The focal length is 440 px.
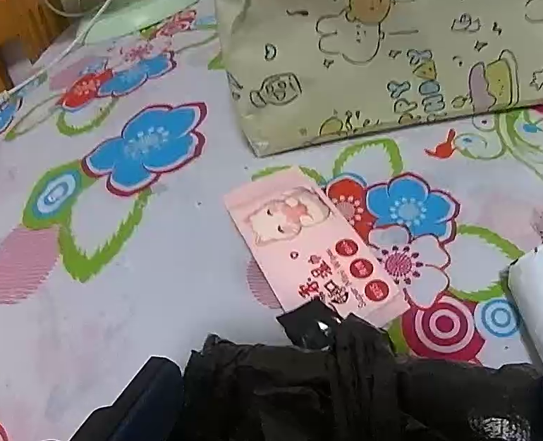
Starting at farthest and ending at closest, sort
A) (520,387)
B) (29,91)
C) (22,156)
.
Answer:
(29,91) → (22,156) → (520,387)

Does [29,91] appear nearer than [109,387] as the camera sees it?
No

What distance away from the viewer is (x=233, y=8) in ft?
0.535

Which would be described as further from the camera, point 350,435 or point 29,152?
point 29,152

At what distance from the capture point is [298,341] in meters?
0.143

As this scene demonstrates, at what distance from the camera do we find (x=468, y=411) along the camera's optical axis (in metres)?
0.092

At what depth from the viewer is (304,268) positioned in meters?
0.160

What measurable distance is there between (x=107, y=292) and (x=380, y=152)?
0.147 meters

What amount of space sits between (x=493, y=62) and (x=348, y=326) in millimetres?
160

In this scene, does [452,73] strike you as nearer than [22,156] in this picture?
Yes

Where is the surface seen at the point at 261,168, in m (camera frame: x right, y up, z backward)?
(-0.006, 0.026, -0.221)

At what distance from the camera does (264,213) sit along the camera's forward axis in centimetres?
18.3

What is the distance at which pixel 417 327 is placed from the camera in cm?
14.4

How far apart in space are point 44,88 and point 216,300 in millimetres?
350

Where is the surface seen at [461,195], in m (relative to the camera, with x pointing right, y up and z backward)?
(0.085, 0.012, -0.182)

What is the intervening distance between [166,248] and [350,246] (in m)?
0.086

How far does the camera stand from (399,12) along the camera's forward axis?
16.7 centimetres

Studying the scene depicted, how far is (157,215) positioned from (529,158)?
190mm

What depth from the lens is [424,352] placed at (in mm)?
137

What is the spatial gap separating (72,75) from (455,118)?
0.366 m

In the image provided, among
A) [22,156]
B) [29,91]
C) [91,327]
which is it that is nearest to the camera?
[91,327]

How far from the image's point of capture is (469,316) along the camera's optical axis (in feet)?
0.466

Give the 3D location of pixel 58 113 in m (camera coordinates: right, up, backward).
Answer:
(-0.185, 0.090, -0.331)
